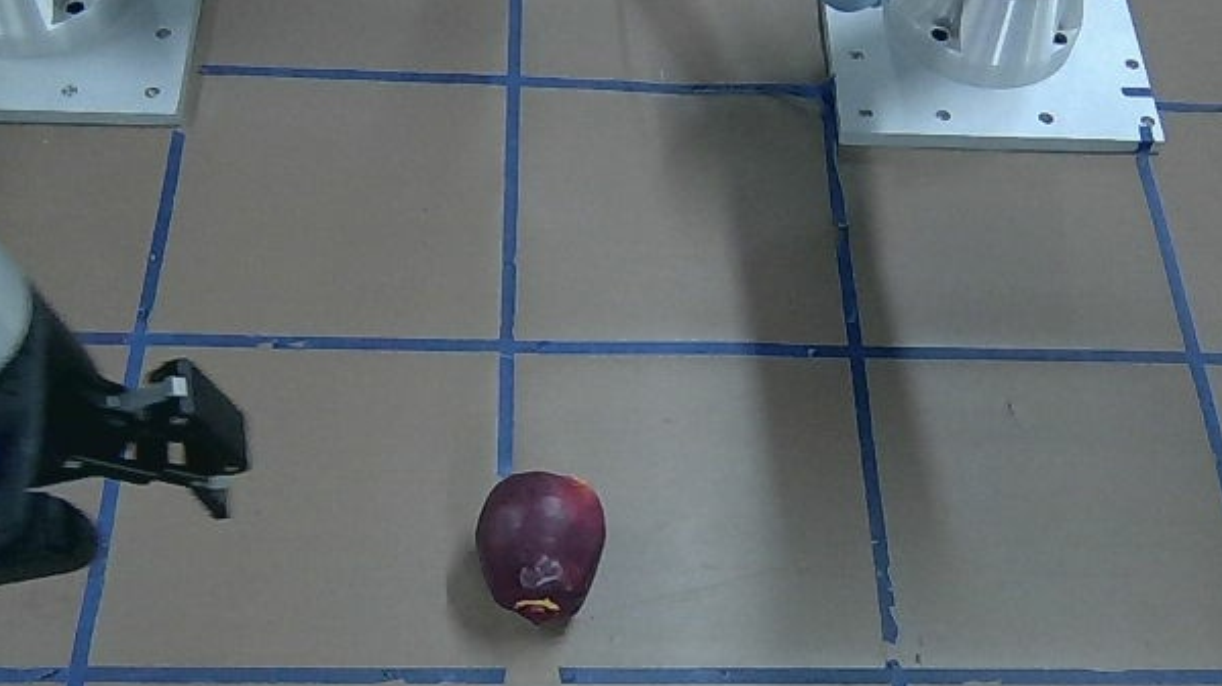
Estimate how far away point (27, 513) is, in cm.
50.1
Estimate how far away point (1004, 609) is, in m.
0.893
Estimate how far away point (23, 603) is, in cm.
86.2
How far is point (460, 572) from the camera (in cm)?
88.1
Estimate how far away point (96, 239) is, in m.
0.998
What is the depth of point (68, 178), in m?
1.031
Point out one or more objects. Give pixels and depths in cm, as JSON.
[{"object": "dark red apple", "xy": [537, 533], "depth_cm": 82.8}]
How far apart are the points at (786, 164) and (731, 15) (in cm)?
15.9
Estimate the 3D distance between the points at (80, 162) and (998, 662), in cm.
73.1
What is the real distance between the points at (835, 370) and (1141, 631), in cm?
26.1
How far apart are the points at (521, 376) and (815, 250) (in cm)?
23.9
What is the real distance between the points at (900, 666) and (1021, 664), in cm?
7.6
